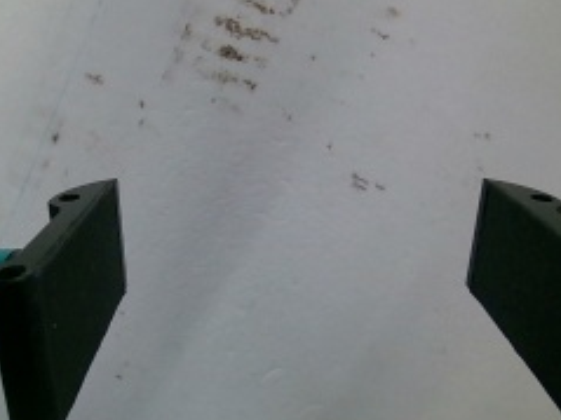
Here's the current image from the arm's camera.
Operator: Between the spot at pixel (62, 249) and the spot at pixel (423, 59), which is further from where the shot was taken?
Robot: My answer is the spot at pixel (423, 59).
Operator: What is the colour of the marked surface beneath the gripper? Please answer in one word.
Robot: White
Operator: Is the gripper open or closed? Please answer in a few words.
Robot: The gripper is open.
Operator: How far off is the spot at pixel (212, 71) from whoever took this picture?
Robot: It's about 0.221 metres away.
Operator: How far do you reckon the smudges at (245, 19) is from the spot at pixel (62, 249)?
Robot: That's roughly 0.168 metres.
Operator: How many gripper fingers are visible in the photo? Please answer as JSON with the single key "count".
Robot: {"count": 2}
